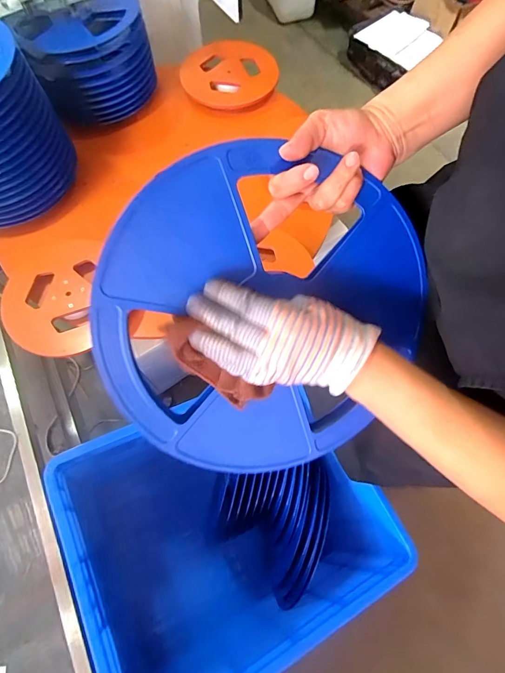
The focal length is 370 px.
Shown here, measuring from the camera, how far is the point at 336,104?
1.784 meters

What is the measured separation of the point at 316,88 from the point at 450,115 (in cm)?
174.6

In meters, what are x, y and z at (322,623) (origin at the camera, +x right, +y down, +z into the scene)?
(0.125, 0.511, 0.663)

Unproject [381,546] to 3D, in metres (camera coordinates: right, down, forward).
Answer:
(0.276, 0.451, 0.797)

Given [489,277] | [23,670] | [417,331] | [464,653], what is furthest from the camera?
[464,653]

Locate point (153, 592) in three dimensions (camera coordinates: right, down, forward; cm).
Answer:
(-24.2, 62.6, 90.8)

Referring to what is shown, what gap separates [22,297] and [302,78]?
1.671 meters

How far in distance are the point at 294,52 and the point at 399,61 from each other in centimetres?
51.3

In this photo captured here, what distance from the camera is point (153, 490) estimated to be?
3.432ft

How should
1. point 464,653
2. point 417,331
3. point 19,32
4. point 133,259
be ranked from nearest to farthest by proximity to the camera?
point 133,259
point 417,331
point 19,32
point 464,653

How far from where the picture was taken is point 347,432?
0.410m

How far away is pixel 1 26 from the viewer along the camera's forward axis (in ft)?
2.433

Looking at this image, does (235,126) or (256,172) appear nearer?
(256,172)

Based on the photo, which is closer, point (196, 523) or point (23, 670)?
point (23, 670)

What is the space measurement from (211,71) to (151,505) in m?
1.220

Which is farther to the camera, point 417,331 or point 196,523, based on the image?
point 196,523

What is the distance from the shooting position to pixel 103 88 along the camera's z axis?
2.974 ft

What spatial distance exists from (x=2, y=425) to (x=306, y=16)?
232.6 cm

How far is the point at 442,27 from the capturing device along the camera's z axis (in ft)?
5.534

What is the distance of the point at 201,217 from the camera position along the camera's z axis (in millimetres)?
316

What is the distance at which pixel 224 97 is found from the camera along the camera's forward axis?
1009 mm

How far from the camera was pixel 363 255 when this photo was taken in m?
0.369

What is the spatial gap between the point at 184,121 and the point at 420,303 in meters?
0.894
